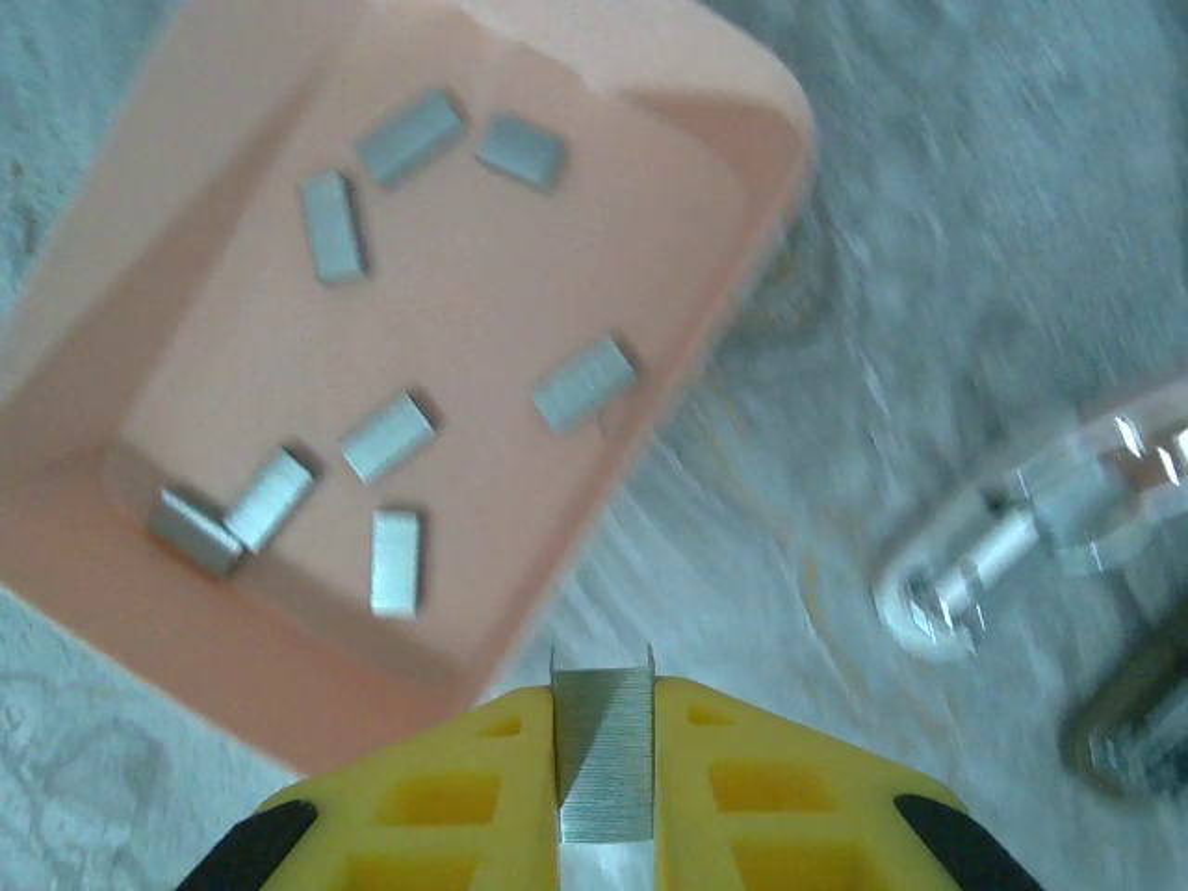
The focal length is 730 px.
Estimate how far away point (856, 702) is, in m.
0.190
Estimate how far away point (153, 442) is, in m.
0.196
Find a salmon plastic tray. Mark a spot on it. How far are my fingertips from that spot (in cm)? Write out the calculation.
Where the fingertips would meet: at (604, 720), depth ~ 9.3 cm
Salmon plastic tray: at (179, 344), depth ~ 19.5 cm
Ahead = object depth - fingertip depth = 19.5 - 9.3 = 10.2 cm
Right of the fingertips ~ -11.4 cm
Down from the fingertips ~ -6.3 cm
Distance = sqrt(ahead**2 + right**2 + down**2) = sqrt(10.2**2 + (-11.4)**2 + (-6.3)**2) = 16.5 cm
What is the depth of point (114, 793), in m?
0.202
